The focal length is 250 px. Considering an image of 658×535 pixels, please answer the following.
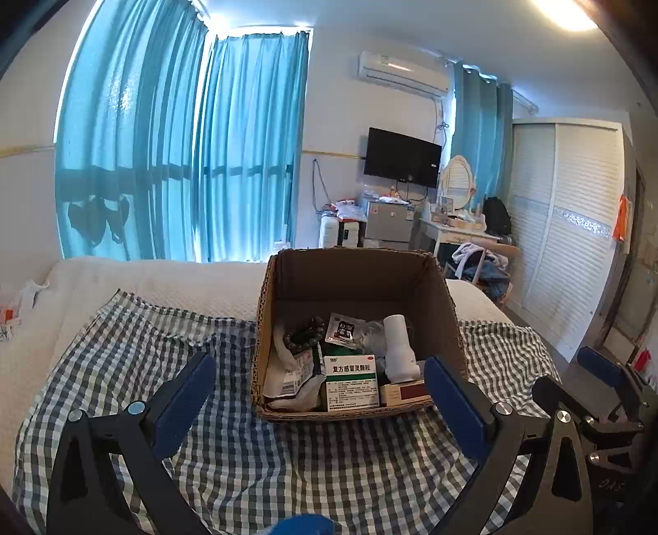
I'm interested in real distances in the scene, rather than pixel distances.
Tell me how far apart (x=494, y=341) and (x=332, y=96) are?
7.015 ft

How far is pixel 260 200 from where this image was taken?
2115 mm

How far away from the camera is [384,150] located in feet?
6.191

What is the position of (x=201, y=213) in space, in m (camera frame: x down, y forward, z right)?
(-0.612, 2.031, -1.045)

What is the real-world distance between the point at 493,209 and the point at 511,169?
59.1 centimetres

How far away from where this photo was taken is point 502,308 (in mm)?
1607

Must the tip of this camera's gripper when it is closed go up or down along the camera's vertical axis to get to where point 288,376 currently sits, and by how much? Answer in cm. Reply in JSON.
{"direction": "down", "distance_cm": 8.8}

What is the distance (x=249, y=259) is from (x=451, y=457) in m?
2.269

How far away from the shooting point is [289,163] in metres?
2.004

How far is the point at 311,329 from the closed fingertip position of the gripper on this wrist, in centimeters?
27.5

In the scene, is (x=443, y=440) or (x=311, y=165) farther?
(x=311, y=165)

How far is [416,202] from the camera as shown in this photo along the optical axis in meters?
2.130

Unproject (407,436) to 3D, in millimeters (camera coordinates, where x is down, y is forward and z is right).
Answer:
(231, 314, 133)

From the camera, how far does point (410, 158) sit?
1.926 metres

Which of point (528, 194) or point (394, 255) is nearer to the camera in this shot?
point (394, 255)

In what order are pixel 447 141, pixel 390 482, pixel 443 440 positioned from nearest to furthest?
pixel 390 482, pixel 443 440, pixel 447 141

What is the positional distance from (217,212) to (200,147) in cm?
62.0

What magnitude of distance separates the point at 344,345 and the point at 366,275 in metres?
0.119

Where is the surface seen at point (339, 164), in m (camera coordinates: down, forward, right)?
(-0.997, 1.976, 0.171)

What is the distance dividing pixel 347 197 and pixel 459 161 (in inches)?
45.53

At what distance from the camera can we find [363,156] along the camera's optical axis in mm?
1953

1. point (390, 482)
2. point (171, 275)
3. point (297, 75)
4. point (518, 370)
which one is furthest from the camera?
point (297, 75)

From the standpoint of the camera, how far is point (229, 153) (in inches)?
74.86

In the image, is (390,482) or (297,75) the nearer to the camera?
(390,482)

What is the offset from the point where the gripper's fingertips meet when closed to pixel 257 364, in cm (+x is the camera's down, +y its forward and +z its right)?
(5.8, 14.1, -6.9)

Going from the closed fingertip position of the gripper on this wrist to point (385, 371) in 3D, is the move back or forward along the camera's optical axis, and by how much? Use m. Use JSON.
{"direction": "forward", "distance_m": 0.196}

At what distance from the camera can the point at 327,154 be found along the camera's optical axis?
6.349 feet
